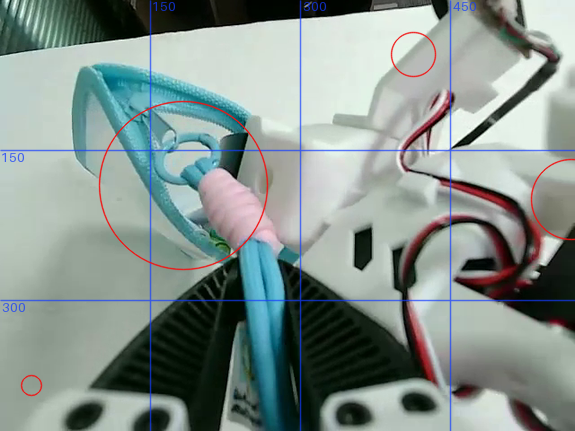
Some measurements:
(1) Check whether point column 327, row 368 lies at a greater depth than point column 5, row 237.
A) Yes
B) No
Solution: B) No
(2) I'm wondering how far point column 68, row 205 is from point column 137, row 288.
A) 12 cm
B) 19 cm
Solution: A) 12 cm
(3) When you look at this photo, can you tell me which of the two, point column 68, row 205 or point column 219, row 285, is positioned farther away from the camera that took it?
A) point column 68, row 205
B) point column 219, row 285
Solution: A) point column 68, row 205
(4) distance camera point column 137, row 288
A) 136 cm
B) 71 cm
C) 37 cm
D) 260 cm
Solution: C) 37 cm
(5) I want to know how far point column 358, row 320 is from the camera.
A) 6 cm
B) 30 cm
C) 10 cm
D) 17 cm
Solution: C) 10 cm
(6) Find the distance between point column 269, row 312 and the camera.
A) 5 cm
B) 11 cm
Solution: B) 11 cm
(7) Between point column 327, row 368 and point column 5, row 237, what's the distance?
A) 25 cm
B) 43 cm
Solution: B) 43 cm
